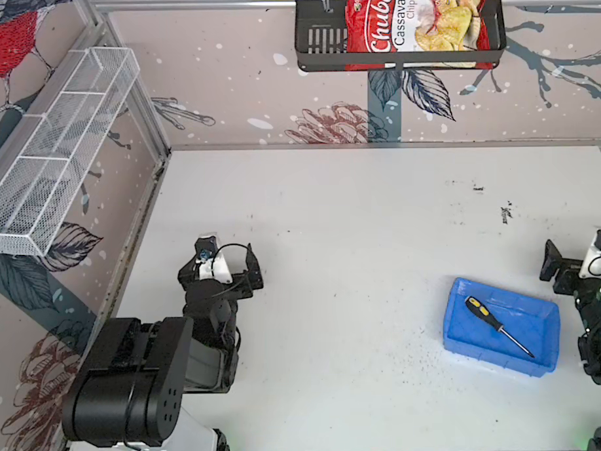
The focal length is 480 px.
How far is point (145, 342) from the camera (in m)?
0.537
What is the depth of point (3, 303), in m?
0.749
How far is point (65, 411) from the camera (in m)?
0.449
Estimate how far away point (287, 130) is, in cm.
124.7
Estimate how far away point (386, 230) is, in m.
1.067
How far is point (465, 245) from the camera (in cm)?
105.5
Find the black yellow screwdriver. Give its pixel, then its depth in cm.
(480, 308), 91.9 cm
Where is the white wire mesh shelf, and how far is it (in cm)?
(24, 216), 70.7 cm
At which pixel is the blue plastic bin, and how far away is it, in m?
(535, 323), 0.920 m
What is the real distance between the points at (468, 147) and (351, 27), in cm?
49.9
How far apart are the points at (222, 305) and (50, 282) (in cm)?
37.6
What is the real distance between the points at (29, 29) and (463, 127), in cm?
94.0
